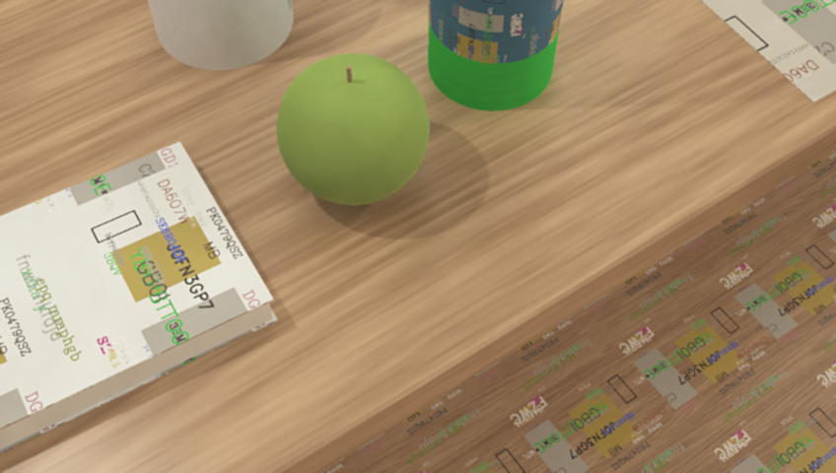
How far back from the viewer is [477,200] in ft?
1.968

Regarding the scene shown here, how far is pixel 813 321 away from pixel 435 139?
81.3 centimetres

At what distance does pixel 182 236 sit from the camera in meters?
0.560

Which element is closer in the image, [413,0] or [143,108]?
[143,108]

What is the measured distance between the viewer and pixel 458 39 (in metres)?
0.599

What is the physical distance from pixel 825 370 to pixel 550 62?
2.519 feet

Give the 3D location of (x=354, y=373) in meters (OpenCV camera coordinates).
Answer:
(-0.032, 0.068, 0.538)

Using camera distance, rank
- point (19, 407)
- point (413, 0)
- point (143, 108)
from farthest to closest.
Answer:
point (413, 0)
point (143, 108)
point (19, 407)

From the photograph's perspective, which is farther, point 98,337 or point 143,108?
point 143,108

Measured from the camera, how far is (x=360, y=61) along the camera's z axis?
56.0 cm

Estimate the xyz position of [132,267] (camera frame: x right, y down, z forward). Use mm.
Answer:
(-144, 16, 549)

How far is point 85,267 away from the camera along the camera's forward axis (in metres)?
0.549

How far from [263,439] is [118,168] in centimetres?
17.3

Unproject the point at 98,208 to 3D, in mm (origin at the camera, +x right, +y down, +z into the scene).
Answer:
(-168, -15, 570)

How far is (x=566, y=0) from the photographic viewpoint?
27.20 inches

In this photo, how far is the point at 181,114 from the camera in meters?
0.635

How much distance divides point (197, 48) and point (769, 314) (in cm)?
86.8

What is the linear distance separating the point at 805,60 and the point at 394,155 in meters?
0.280

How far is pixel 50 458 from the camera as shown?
1.680ft

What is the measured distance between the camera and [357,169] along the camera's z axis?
0.547 metres

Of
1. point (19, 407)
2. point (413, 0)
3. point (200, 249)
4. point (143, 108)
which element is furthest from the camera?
point (413, 0)

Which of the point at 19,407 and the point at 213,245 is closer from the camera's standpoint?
the point at 19,407

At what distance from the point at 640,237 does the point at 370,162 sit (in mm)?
154
